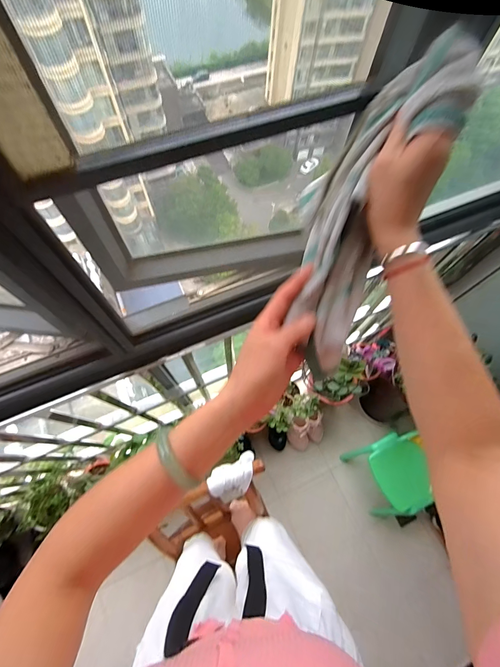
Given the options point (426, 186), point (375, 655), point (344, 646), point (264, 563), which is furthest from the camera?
point (375, 655)

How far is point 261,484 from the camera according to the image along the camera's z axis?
157.8 cm

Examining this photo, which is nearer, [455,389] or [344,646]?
[455,389]

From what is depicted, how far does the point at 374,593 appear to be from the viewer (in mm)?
1306

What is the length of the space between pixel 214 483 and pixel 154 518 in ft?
2.219

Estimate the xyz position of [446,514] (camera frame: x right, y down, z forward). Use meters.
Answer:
(0.170, 0.156, 0.270)

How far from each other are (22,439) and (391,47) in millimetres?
1069

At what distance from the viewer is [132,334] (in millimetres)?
564

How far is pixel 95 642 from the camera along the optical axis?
4.260ft

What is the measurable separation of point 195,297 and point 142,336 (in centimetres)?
12.6

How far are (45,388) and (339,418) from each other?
1.500 meters

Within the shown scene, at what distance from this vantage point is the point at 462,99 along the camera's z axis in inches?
10.42

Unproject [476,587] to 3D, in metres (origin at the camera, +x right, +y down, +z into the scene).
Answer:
(0.160, 0.180, 0.222)

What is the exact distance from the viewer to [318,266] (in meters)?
0.321

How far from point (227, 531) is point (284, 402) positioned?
0.590 metres

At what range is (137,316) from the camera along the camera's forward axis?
0.573 metres

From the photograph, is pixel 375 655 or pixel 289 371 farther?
pixel 375 655

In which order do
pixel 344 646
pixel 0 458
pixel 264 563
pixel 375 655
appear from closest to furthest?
pixel 344 646 → pixel 264 563 → pixel 0 458 → pixel 375 655

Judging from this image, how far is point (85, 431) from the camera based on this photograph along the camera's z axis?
90.0 centimetres

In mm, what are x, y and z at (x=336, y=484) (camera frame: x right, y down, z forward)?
(438, 768, 1583)

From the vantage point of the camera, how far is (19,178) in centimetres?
24.5

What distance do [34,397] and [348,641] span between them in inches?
25.65

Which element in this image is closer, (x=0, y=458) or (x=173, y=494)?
(x=173, y=494)
